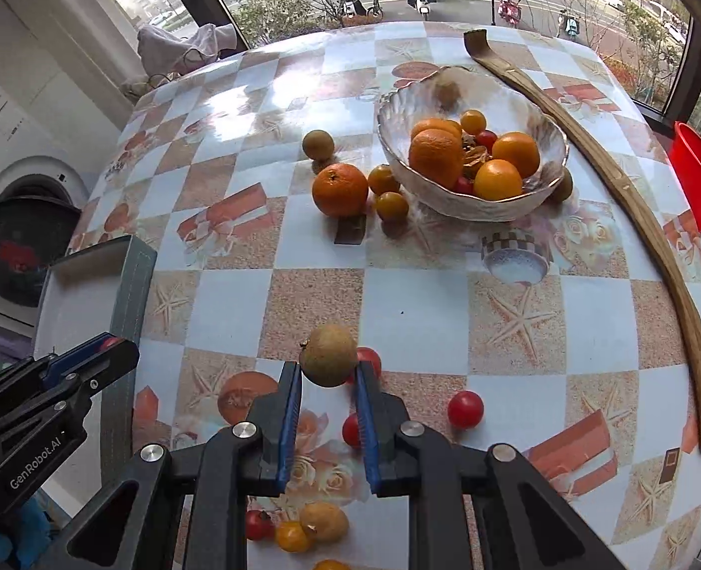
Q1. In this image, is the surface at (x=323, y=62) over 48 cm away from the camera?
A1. No.

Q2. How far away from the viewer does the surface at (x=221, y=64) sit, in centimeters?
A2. 37

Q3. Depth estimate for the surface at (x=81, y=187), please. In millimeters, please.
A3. 731

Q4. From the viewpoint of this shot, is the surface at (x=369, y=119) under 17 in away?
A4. Yes.

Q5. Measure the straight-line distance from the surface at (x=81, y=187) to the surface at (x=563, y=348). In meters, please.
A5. 1.28

